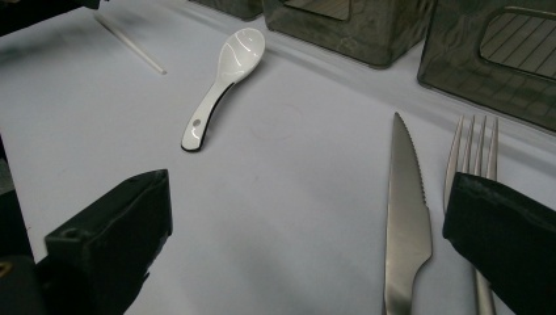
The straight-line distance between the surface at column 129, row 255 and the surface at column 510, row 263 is 4in.
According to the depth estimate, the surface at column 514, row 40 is 9in from the camera.
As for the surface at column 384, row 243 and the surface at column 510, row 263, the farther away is the surface at column 384, row 243.
